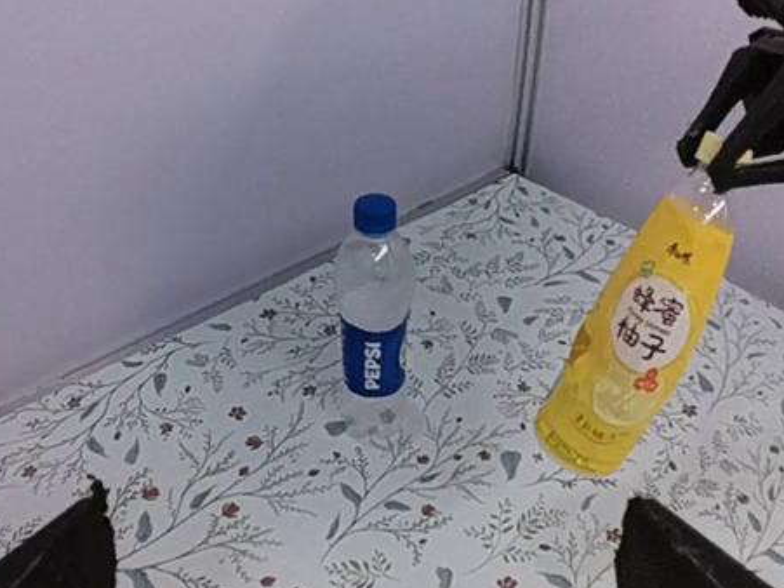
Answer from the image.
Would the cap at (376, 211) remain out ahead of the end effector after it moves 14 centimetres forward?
yep
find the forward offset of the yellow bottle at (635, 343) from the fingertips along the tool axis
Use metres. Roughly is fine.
0.18 metres forward.
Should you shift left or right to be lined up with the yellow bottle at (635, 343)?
Right!
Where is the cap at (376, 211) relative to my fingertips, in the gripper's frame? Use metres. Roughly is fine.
0.01 metres right / 0.07 metres down / 0.31 metres forward.
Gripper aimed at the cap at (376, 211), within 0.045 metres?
nope
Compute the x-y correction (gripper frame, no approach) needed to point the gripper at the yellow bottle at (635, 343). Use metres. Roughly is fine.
0.15 metres right / 0.09 metres down.
